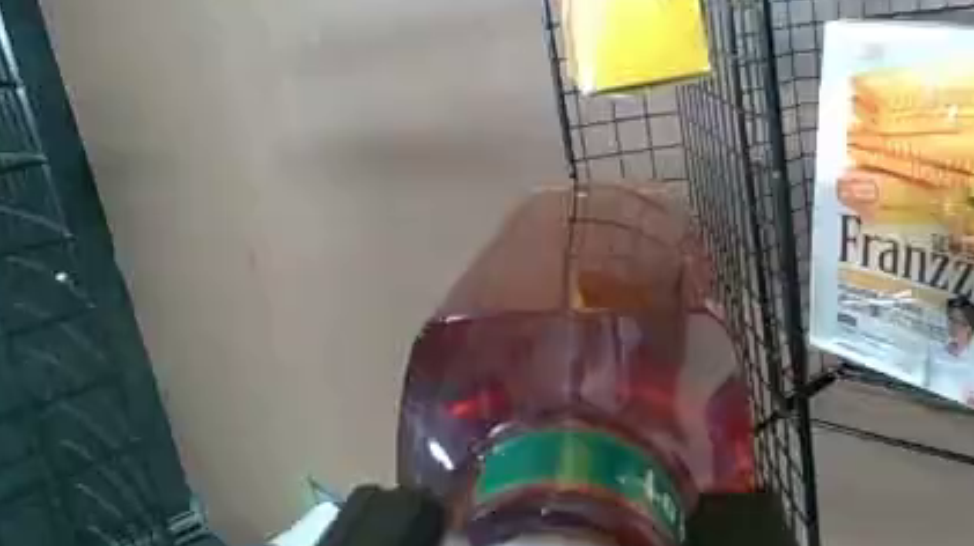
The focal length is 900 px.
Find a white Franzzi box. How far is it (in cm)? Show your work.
Position in the image: (947, 119)
Edges: (924, 386), (955, 27)
Apparent span = √((955 − 924)² + (386 − 27)²) = 360 px
Actual span ≈ 15.3 cm
Depth = focal length × actual span ÷ apparent span = 900 × 15.3 ÷ 360 = 38.2 cm
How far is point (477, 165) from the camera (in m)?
0.68
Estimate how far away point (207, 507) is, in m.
1.55
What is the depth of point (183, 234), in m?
1.21
